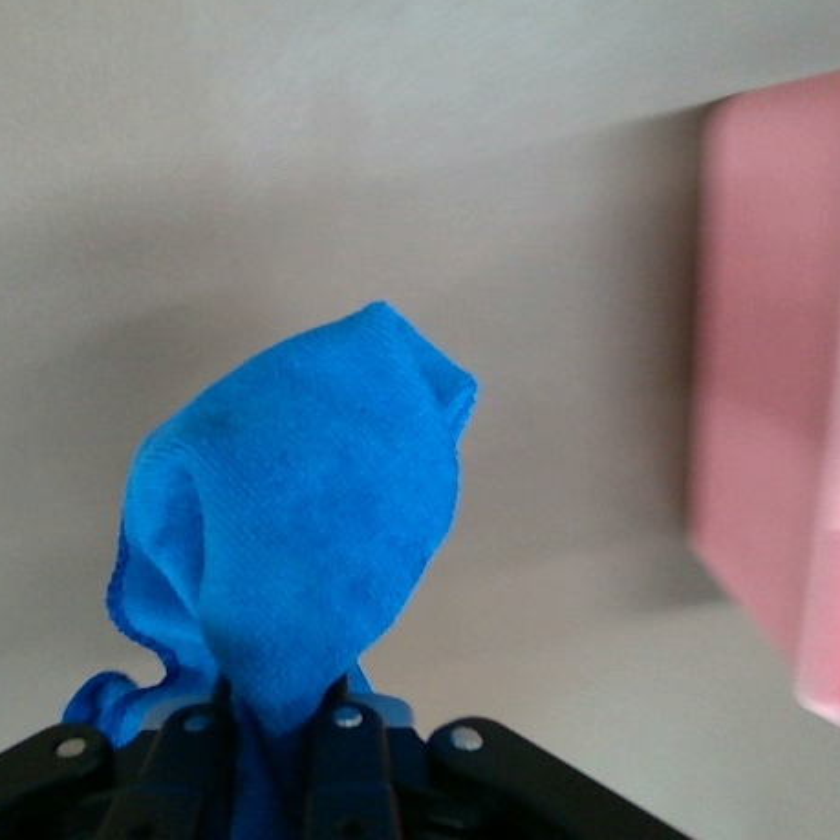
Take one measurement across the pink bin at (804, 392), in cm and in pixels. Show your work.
True size: about 22.8 cm
Edge pixels: (804, 81), (804, 703)
Size in pixels = 703 - 81 = 622 px
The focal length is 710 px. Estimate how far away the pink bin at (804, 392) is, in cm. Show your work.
Distance from the camera = focal length * true size / size in pixels = 710 * 22.8 / 622 = 26.0 cm
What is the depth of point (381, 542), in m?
0.132
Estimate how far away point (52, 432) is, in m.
0.308
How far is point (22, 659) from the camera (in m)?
0.349
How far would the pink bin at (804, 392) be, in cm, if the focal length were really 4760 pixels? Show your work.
Distance from the camera = focal length * true size / size in pixels = 4760 * 22.8 / 622 = 174.5 cm
